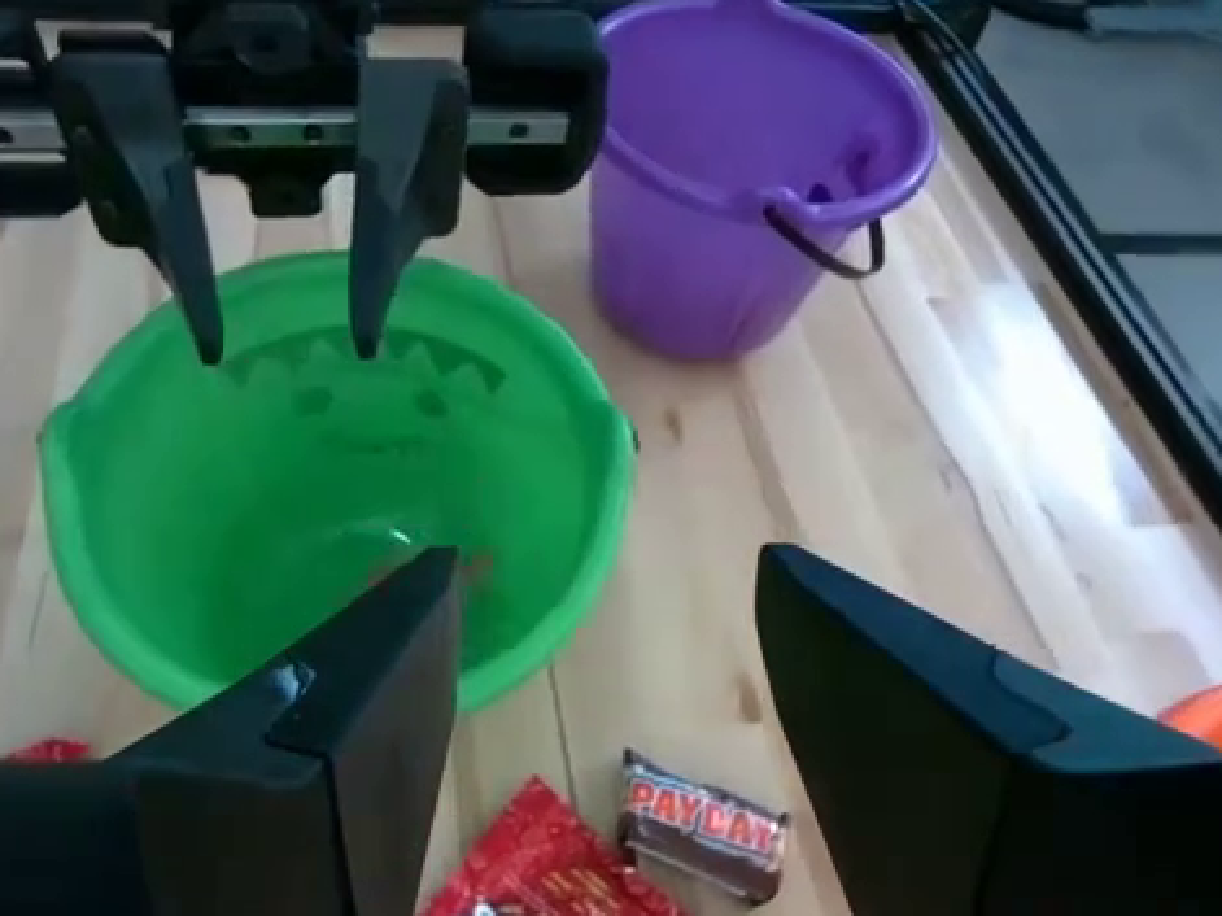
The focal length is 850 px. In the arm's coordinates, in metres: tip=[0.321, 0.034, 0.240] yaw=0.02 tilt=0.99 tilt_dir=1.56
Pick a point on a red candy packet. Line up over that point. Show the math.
Red candy packet: pixel (540, 870)
Where the gripper would land: (541, 889)
Offset right in the picture ≈ 0.000 m
Offset up in the picture ≈ 0.007 m
Picture right, in the arm's axes = (cos(yaw), sin(yaw)) = (cos(0.02), sin(0.02)) = (1.000, 0.020)
Picture up, in the arm's axes = (-sin(yaw), cos(yaw)) = (-0.020, 1.000)
Move = offset right · picture right + offset up · picture up = 0.000 · (1.000, 0.020) + 0.007 · (-0.020, 1.000) = (0.000, 0.007) m
New position = tip + move = (0.321, 0.034) + (0.000, 0.007) = (0.321, 0.041) m
Length of the move = √(0.000² + 0.007²) = 0.007 m
Lined up to begin with (within 0.02 m)? 0.007 < 0.02, so yes
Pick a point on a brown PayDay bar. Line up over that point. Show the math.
Brown PayDay bar: pixel (691, 823)
Where the gripper would land: (541, 889)
Offset right in the picture ≈ 0.054 m
Offset up in the picture ≈ 0.021 m
Picture right, in the arm's axes = (cos(yaw), sin(yaw)) = (cos(0.02), sin(0.02)) = (1.000, 0.020)
Picture up, in the arm's axes = (-sin(yaw), cos(yaw)) = (-0.020, 1.000)
Move = offset right · picture right + offset up · picture up = 0.054 · (1.000, 0.020) + 0.021 · (-0.020, 1.000) = (0.054, 0.022) m
New position = tip + move = (0.321, 0.034) + (0.054, 0.022) = (0.375, 0.056) m
Length of the move = √(0.054² + 0.022²) = 0.058 m
Lined up to begin with (within 0.02 m)? 0.058 ≥ 0.02, so no
